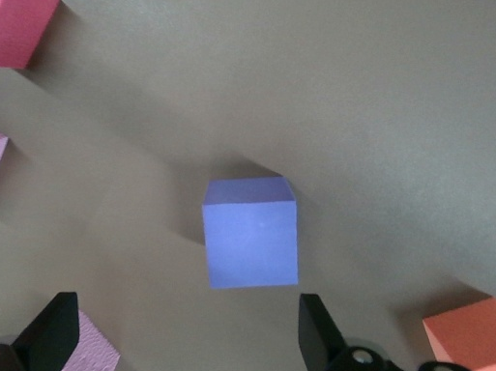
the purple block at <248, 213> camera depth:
24.1cm.
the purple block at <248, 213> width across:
5.9cm.
